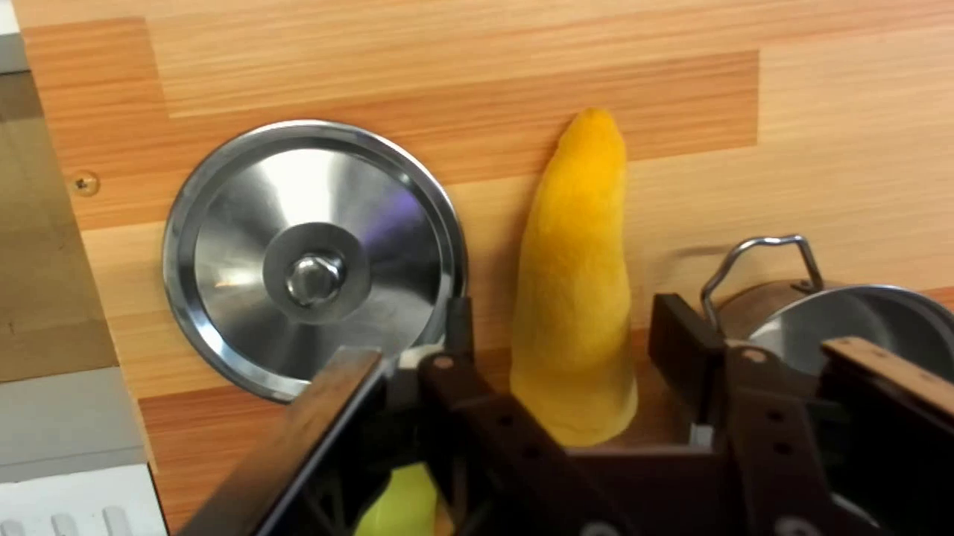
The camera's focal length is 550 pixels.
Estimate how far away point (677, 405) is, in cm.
21.6
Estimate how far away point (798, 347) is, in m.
0.208
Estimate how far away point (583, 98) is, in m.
0.183
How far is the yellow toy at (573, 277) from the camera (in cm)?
17.3
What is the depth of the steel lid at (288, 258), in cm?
18.5
